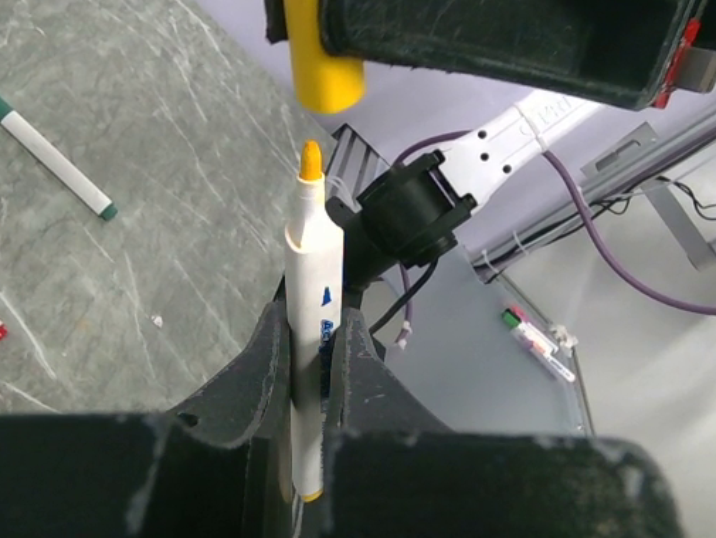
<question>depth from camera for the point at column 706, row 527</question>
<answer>The point at column 706, row 527 sits about 132.4 cm away.</answer>
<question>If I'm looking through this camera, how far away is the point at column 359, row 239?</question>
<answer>51.3 cm.</answer>
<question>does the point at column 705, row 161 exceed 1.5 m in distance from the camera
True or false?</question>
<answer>false</answer>
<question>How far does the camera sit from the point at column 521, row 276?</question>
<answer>It's 98.6 cm away.</answer>
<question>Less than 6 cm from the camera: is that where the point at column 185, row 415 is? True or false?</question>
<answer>false</answer>
